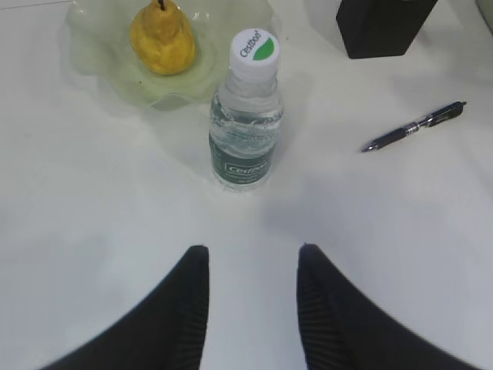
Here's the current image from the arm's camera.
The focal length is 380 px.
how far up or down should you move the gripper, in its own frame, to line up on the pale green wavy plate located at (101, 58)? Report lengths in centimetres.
4.0 up

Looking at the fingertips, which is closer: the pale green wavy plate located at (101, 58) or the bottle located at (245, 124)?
bottle

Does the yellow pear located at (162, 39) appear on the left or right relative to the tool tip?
left

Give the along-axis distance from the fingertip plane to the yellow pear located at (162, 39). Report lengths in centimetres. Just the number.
31.1

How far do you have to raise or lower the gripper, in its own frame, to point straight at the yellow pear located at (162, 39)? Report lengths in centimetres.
6.0 up

